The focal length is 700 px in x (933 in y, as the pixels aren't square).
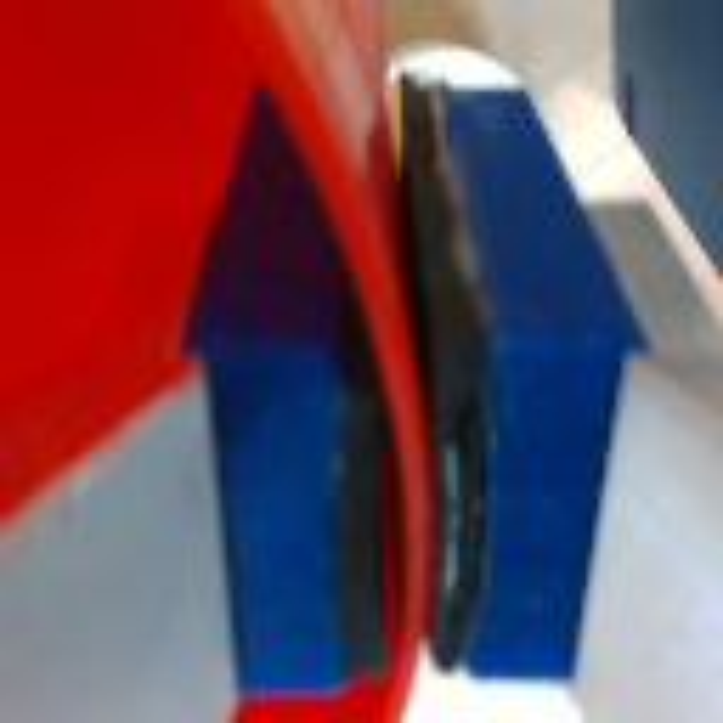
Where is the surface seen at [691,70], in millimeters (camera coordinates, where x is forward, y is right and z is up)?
(256, 119, 79)

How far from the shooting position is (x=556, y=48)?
331 millimetres

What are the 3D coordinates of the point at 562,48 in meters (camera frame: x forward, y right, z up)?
(0.331, 0.094, 0.110)

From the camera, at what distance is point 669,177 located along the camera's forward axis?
295 mm

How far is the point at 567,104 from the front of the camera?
34.3cm

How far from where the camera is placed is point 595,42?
0.332 m

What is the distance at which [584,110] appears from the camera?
345mm

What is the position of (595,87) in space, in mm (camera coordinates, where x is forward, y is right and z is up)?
(341, 113, 99)

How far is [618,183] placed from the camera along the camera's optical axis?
364 millimetres

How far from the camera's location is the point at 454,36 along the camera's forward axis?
1.061ft

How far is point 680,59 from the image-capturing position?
0.262 meters

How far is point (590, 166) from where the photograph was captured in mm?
359
